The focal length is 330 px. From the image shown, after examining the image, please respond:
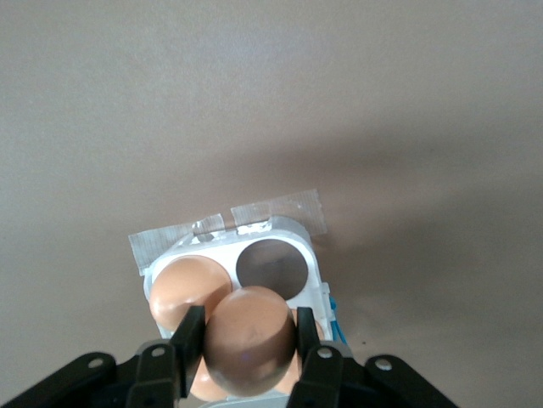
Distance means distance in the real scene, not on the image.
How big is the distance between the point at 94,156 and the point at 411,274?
0.222 meters

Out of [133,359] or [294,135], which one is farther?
[294,135]

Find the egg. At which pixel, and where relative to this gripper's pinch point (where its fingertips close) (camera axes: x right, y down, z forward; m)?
[248,339], offset (0.000, -0.005, -0.030)

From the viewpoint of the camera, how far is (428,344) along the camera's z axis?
22.9cm

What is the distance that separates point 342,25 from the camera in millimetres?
184

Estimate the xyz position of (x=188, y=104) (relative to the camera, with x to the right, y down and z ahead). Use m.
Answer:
(-0.052, -0.062, 0.201)

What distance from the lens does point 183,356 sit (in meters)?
0.122

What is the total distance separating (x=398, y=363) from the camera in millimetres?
107

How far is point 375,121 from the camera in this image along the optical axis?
0.194 meters

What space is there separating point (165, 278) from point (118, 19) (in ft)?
0.501

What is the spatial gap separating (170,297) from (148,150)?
93 millimetres

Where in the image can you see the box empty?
[270,266]

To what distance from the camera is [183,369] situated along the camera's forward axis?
0.122 m

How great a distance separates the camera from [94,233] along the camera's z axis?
0.744 feet

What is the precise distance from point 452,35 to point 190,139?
0.162 meters

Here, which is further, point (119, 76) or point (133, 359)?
point (119, 76)

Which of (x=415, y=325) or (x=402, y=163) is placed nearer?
(x=402, y=163)

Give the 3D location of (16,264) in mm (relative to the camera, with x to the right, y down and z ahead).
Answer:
(-187, 43, 236)

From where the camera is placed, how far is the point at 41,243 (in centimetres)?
23.1
